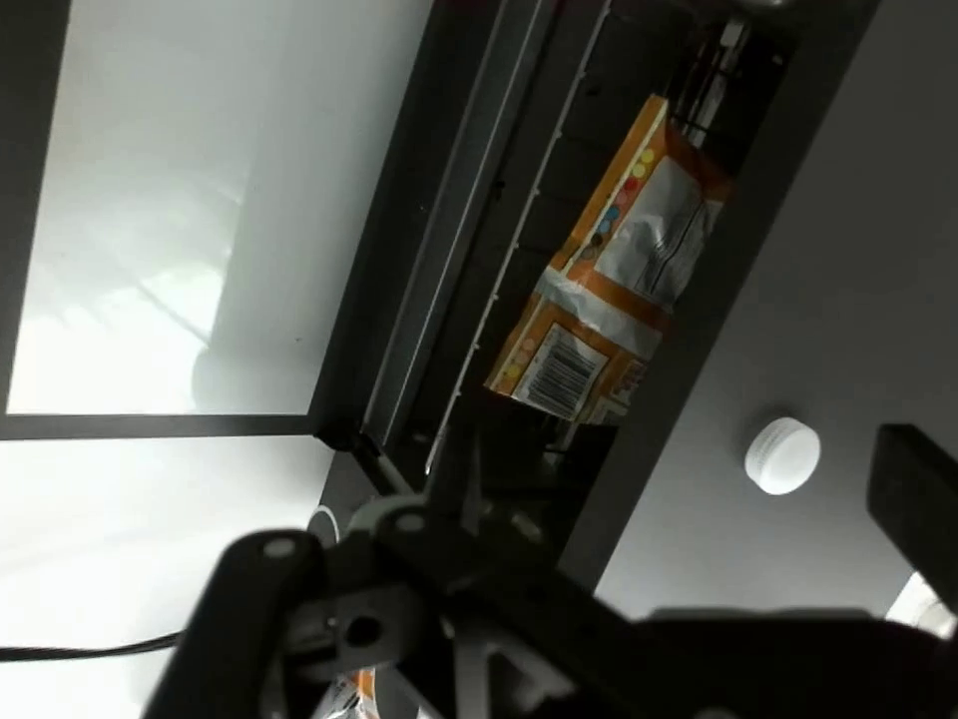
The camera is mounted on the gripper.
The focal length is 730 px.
How far into the scene is the round white cap at [780, 460], counting from the camera? Roughly is fine.
=> 24 cm
